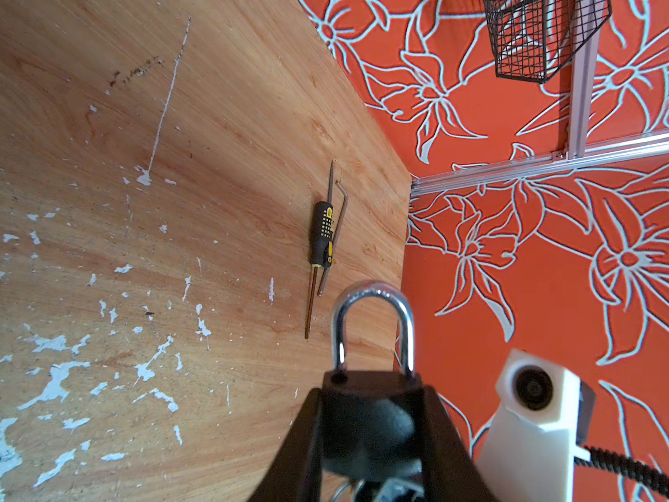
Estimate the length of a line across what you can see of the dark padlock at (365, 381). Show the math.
Physical size ≈ 3.0 cm
Edges: (323, 381), (420, 381)
Size in the image = 420 - 323 = 97 px
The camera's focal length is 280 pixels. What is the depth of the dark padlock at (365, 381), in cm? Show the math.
Depth = focal length × physical size / size in the image = 280 × 3.0 / 97 = 8.7 cm
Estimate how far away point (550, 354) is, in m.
0.561
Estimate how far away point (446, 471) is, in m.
0.062
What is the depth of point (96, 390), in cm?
21.8
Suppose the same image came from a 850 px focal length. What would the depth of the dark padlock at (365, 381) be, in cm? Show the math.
Depth = focal length × physical size / size in the image = 850 × 3.0 / 97 = 26.3 cm
